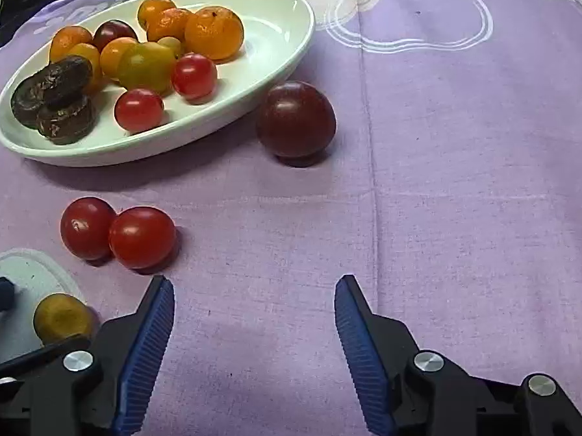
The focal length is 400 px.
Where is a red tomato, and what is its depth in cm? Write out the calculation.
Position in the image: (143, 235)
Edges: (142, 206), (142, 268)
Size in pixels = 268 - 206 = 62 px
Real size ≈ 2.8 cm
Distance from the camera = focal length · real size / size in pixels = 400 · 2.8 / 62 = 18.1 cm
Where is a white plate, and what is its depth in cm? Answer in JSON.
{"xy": [277, 18], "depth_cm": 30.7}
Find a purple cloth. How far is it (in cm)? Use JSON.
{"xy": [518, 194], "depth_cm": 16.6}
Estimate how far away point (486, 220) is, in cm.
16.2
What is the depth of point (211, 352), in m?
0.150
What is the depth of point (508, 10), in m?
0.281
